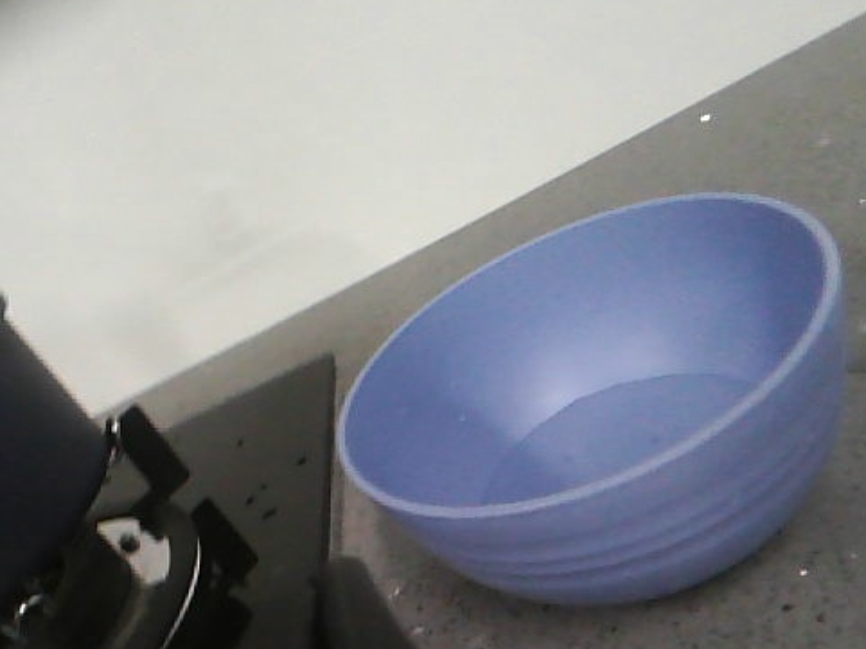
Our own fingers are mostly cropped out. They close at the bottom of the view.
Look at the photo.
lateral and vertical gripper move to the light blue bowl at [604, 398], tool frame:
Right by 10.6 centimetres and down by 4.6 centimetres.
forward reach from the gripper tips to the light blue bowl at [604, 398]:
20.2 centimetres.
